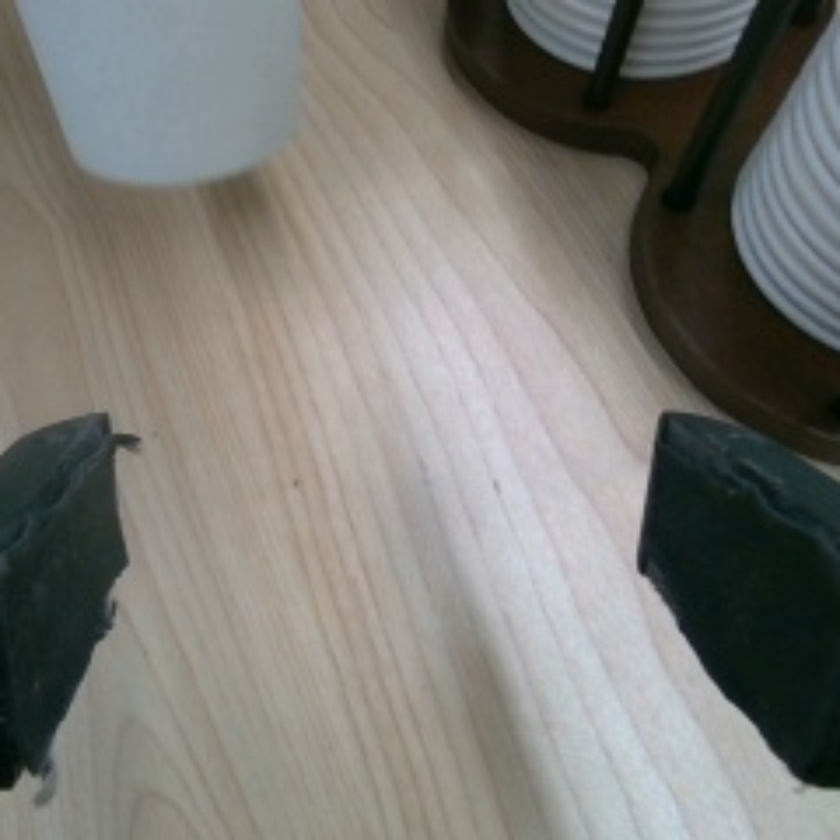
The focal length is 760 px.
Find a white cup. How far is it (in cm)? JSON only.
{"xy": [169, 71], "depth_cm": 14.7}
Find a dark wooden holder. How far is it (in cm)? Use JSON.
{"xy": [768, 372], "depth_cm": 16.9}
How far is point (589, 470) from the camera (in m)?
0.175
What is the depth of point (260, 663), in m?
0.165
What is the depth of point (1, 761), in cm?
6.9
